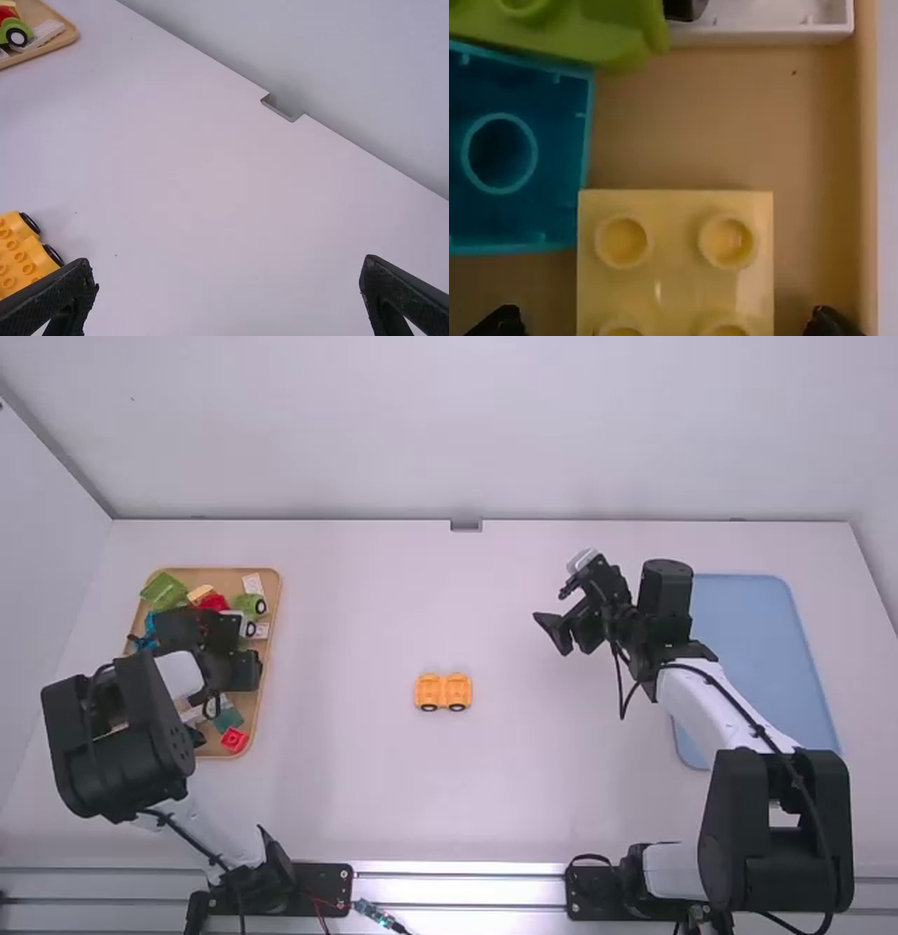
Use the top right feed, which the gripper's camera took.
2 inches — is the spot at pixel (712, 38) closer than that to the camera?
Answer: no
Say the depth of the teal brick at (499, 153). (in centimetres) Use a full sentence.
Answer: In camera coordinates, the teal brick at (499, 153) has a depth of 8.7 centimetres.
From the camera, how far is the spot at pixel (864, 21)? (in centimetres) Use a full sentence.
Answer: The distance from the camera to the spot at pixel (864, 21) is 9.7 centimetres.
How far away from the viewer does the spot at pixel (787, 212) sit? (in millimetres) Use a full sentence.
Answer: The z-distance from the camera to the spot at pixel (787, 212) is 100 millimetres.
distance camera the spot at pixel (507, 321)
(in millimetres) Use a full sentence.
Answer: From the lens, the spot at pixel (507, 321) is about 84 millimetres away.
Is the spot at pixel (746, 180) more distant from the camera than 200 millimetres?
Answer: no
